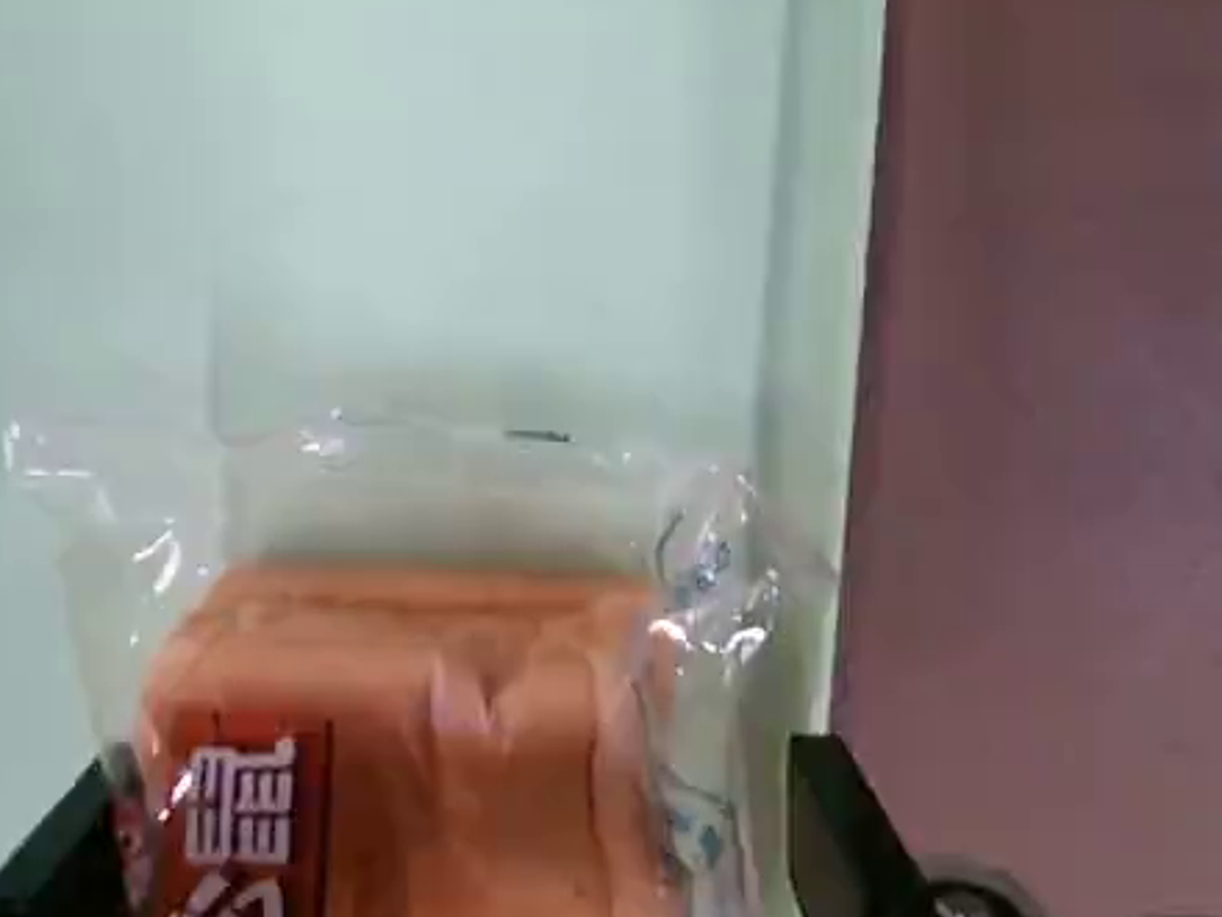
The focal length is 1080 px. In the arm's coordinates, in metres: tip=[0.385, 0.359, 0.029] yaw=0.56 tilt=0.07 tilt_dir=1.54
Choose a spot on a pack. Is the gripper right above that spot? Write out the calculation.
Pack: at (431, 782)
Where the gripper would land: (485, 745)
Error right in the picture ≈ -0.006 m
Error up in the picture ≈ 0.006 m (measured parallel to the ground, though from here the point appears below the landing spot)
Picture right, in the arm's axes = (cos(yaw), sin(yaw)) = (cos(0.56), sin(0.56)) = (0.847, 0.531)
Picture up, in the arm's axes = (-sin(yaw), cos(yaw)) = (-0.531, 0.847)
Move = error right · picture right + error up · picture up = -0.006 · (0.847, 0.531) + 0.006 · (-0.531, 0.847) = (-0.008, 0.002) m
New position = tip + move = (0.385, 0.359) + (-0.008, 0.002) = (0.377, 0.361) m
Length of the move = √((-0.008)² + 0.002²) = 0.008 m
Lined up (within 0.02 m)? 0.008 < 0.02, so yes
